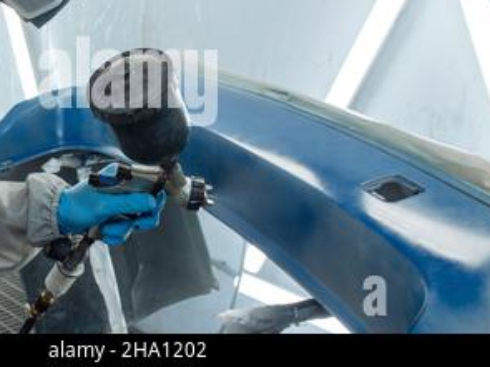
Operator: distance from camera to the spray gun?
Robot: 1.25 m
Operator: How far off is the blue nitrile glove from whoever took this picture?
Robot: 1.36 m
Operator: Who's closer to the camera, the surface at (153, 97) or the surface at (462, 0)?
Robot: the surface at (153, 97)
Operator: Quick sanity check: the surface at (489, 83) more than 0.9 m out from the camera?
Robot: yes
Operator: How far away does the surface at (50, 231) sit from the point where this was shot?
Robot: 1.42 m
